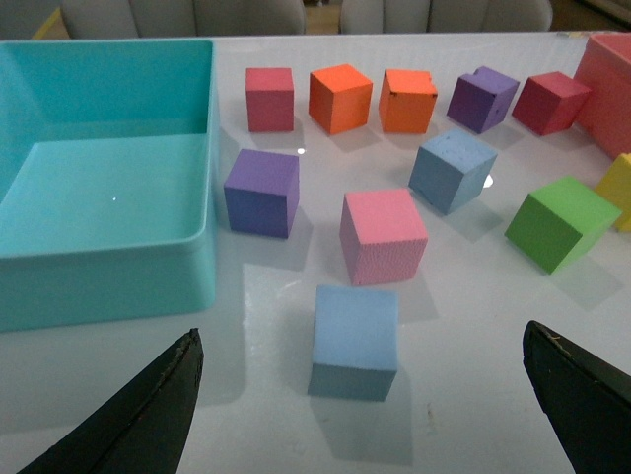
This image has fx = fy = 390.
Q1. How far apart sideways are the gripper tips and the blue block at pixel (x=356, y=359), and in what direction in m?
A1. right 0.018 meters

Q2. Along the approach direction, how far is the blue block at pixel (x=356, y=359) past the fingertips?
A) 0.160 meters
B) 0.251 meters
C) 0.102 meters
A2. C

Q3. Looking at this frame, how far are the fingertips from the pink block at pixel (x=382, y=227)?
A) 0.107 meters
B) 0.050 meters
C) 0.230 meters
A3. C

